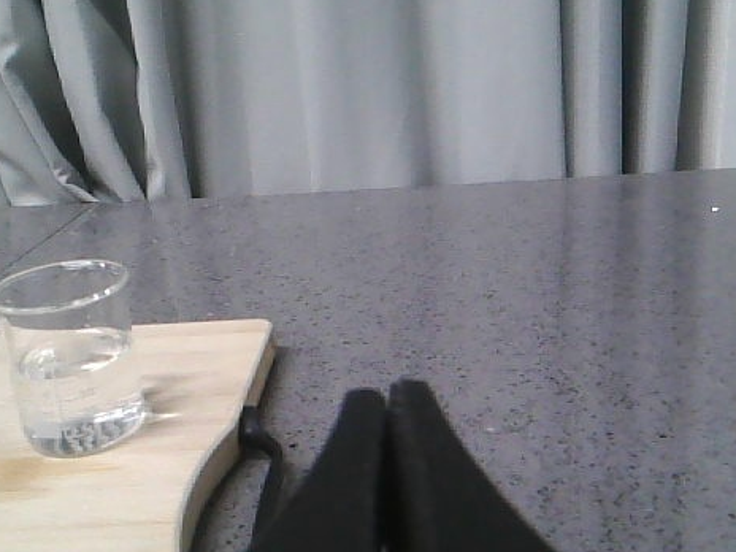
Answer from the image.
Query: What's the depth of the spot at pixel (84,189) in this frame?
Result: roughly 72.9 cm
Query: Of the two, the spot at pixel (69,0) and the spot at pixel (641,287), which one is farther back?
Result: the spot at pixel (69,0)
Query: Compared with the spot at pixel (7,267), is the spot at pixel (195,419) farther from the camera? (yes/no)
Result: no
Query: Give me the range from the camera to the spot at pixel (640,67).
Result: roughly 66.7 cm
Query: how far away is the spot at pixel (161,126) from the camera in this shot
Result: roughly 69.4 cm
